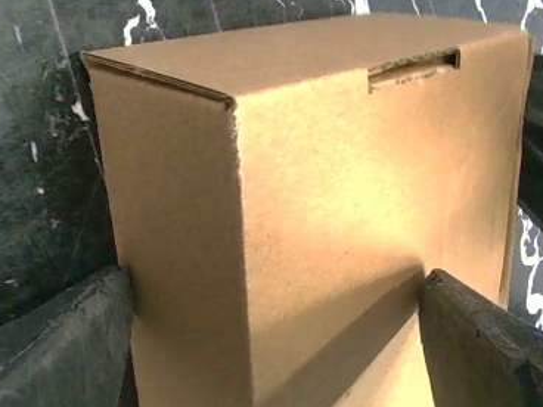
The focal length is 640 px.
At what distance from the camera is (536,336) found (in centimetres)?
9.8

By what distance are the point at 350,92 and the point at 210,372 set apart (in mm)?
60

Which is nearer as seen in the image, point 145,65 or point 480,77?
point 145,65

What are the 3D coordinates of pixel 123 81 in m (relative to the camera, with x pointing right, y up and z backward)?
(-0.027, 0.022, -0.118)

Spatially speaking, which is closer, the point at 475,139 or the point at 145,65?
the point at 145,65

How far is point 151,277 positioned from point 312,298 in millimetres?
36

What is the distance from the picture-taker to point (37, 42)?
124mm

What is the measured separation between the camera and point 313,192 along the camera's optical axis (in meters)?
0.112

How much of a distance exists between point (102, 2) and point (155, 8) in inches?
0.50

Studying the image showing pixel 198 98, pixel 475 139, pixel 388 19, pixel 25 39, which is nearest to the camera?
pixel 198 98

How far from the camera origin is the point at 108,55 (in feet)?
0.411

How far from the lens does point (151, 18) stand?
0.458ft

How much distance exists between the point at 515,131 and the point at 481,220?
0.079 ft

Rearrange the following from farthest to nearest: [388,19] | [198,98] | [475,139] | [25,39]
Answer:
[388,19] > [475,139] > [25,39] > [198,98]

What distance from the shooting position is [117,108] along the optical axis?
0.123 metres

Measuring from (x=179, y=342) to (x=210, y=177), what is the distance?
43 mm

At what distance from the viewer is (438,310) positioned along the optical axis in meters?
0.128

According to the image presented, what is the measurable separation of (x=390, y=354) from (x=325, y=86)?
0.068 m

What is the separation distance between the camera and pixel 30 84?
0.125 metres

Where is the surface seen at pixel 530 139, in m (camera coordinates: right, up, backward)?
(0.069, 0.017, -0.167)

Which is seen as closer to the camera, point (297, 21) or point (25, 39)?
point (25, 39)

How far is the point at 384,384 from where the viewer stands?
146 millimetres

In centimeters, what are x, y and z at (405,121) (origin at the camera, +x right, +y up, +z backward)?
(2.6, 1.6, -12.5)
